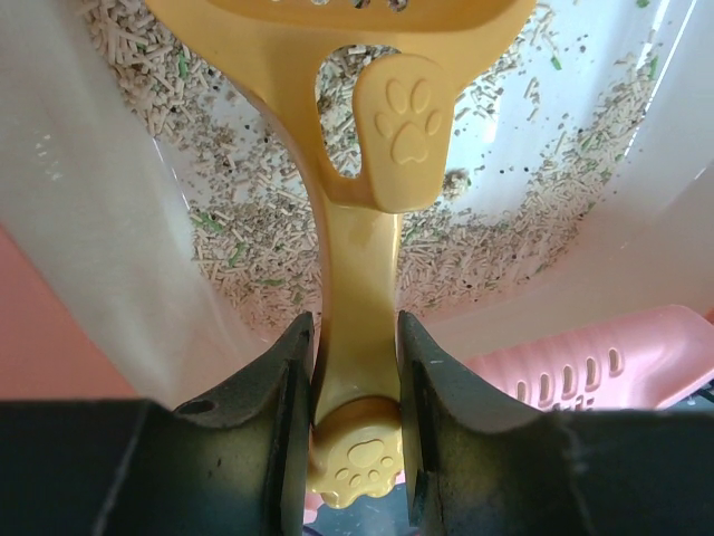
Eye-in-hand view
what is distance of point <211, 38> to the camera approximately 8.4 cm
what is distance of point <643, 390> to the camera approximately 21.5 cm
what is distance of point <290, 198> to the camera approximately 20.1 cm
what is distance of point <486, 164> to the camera approximately 21.9 cm
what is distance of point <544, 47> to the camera approximately 18.3 cm
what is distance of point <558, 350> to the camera approximately 20.3 cm
